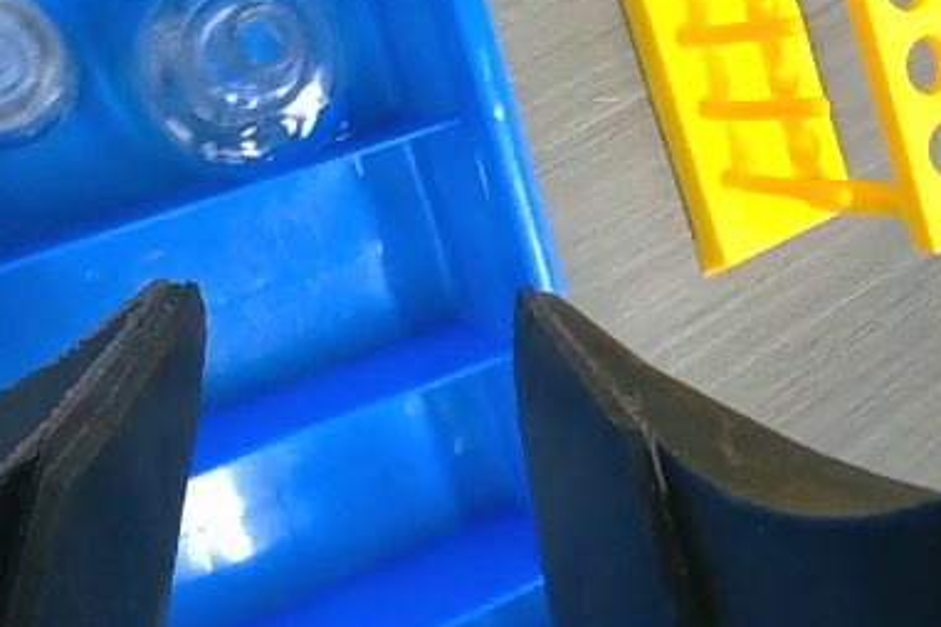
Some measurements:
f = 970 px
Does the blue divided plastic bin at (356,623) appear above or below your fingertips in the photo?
below
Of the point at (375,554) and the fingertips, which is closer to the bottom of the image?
the point at (375,554)
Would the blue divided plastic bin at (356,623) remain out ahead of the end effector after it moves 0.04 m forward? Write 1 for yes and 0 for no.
0
